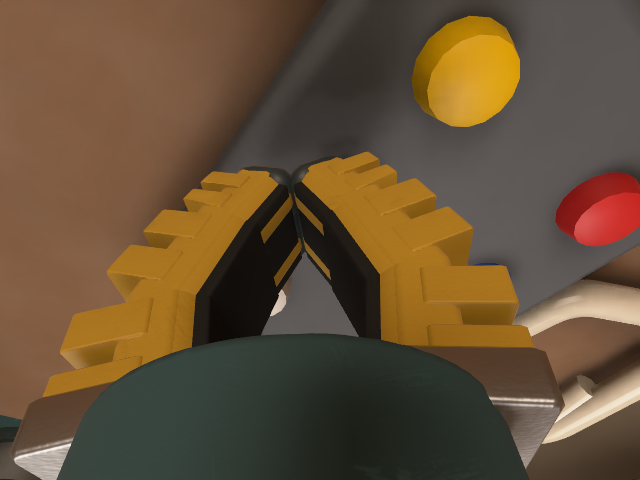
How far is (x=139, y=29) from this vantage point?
0.462ft

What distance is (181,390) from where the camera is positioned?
0.043 metres

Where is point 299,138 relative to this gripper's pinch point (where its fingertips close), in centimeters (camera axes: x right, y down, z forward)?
(-0.1, -3.1, 2.3)

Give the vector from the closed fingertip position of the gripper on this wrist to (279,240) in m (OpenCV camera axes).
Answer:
(-0.005, 0.005, -0.008)

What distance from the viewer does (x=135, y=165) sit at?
0.177 m

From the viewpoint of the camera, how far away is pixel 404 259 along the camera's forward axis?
78mm

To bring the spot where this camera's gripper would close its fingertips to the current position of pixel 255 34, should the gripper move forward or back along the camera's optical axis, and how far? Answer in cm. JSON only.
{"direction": "forward", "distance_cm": 2.5}

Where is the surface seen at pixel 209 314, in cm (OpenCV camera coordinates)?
(-2.2, 1.5, 7.7)

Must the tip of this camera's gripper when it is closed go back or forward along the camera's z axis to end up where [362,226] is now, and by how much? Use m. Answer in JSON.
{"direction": "back", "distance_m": 0.030}

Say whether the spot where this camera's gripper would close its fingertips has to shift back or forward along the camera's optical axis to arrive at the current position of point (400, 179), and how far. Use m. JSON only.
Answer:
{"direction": "forward", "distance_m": 0.036}

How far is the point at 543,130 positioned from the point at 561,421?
0.283 meters

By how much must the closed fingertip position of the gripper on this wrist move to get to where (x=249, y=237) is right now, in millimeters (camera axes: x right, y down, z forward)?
(-10, 4, -24)

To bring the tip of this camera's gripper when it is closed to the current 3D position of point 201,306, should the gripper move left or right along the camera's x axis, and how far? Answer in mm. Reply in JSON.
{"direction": "left", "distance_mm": 17}

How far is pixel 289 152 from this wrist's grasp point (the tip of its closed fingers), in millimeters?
38

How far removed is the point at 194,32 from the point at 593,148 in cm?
15.4

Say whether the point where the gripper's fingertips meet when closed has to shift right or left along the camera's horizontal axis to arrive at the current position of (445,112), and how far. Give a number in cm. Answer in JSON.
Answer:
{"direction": "right", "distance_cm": 4.6}

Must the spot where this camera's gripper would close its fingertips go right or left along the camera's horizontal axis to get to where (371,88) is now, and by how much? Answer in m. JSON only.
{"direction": "right", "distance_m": 0.024}

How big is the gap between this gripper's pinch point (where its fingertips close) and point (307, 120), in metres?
0.041

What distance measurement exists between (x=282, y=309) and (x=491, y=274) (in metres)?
0.145

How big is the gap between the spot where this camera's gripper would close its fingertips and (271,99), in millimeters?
48
